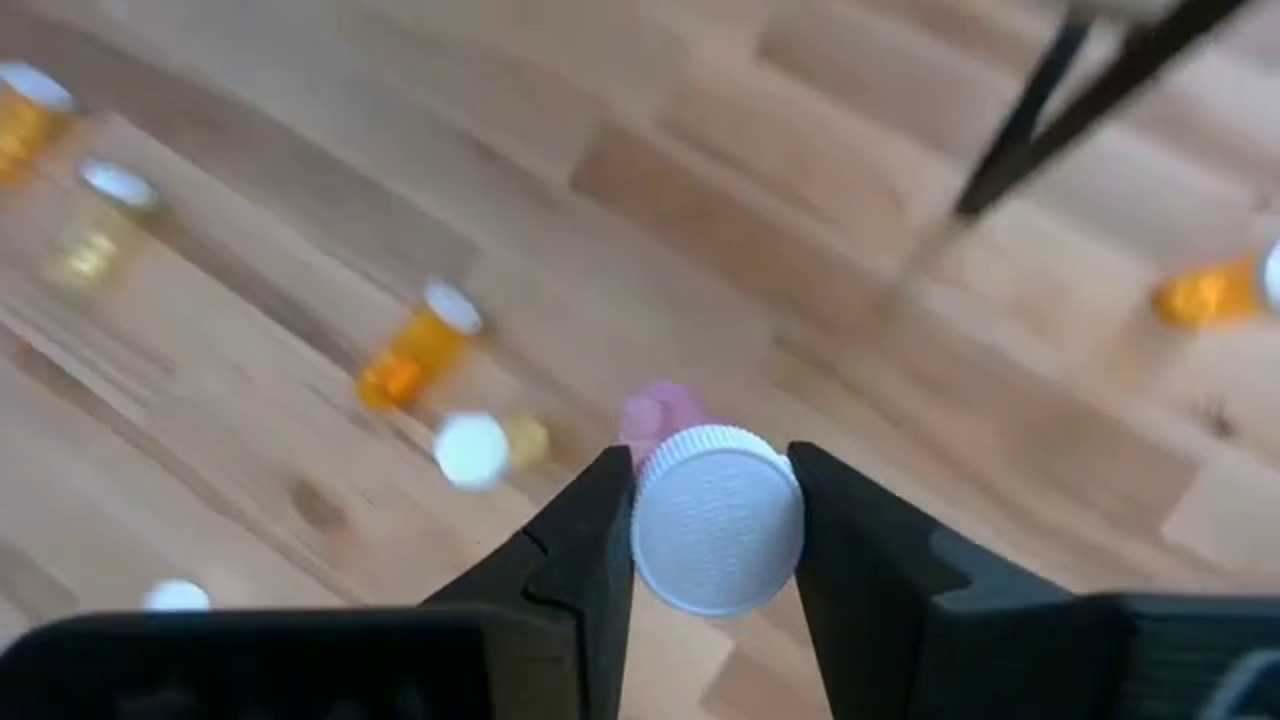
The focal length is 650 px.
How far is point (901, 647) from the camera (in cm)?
6.4
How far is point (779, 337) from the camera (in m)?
0.285
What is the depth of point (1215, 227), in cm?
25.9
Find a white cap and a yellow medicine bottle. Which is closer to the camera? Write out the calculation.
White cap: at (717, 517), depth ~ 9.1 cm
Yellow medicine bottle: at (117, 199), depth ~ 34.4 cm
Compare the depths: 9.1 < 34.4
Closer: white cap
